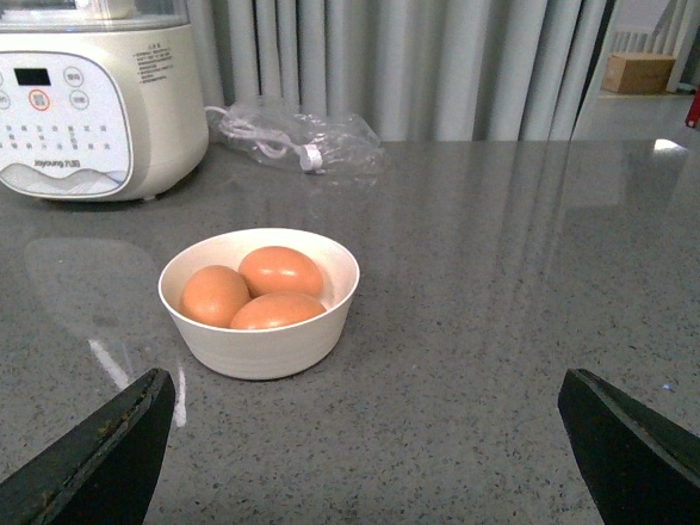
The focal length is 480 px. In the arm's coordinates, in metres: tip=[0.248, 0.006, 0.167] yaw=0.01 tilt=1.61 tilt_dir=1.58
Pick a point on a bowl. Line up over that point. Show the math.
Bowl: pixel (260, 349)
Going straight down, the gripper lands: below the image
Error right in the image ≈ -0.042 m
Error up in the image ≈ 0.123 m
Image right, in the arm's axes = (cos(yaw), sin(yaw)) = (cos(0.01), sin(0.01)) = (1.000, 0.010)
Image up, in the arm's axes = (-sin(yaw), cos(yaw)) = (-0.010, 1.000)
Move = error right × image right + error up × image up = -0.042 × (1.000, 0.010) + 0.123 × (-0.010, 1.000) = (-0.043, 0.123) m
New position = tip + move = (0.248, 0.006) + (-0.043, 0.123) = (0.205, 0.129) m
Length of the move = √((-0.043)² + 0.123²) = 0.130 m
Lined up already (within 0.02 m)? 0.130 ≥ 0.02, so no
